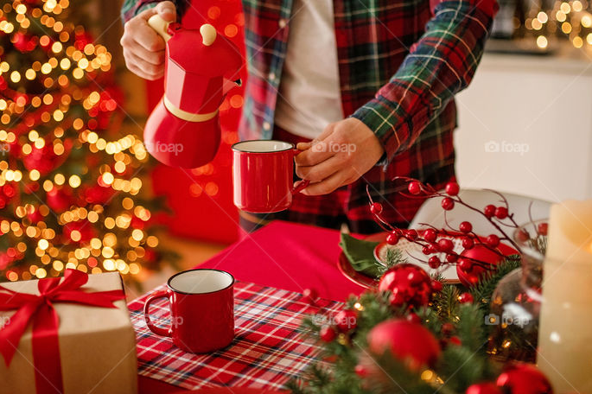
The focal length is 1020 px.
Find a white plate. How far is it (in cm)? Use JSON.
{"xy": [421, 257], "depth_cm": 140.7}
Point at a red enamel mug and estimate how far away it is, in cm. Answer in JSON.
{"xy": [197, 310], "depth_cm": 121.3}
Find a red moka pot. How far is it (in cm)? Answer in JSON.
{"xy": [191, 94], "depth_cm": 131.5}
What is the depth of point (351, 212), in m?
1.840
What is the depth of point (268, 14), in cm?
184.7
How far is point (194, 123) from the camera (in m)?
1.354
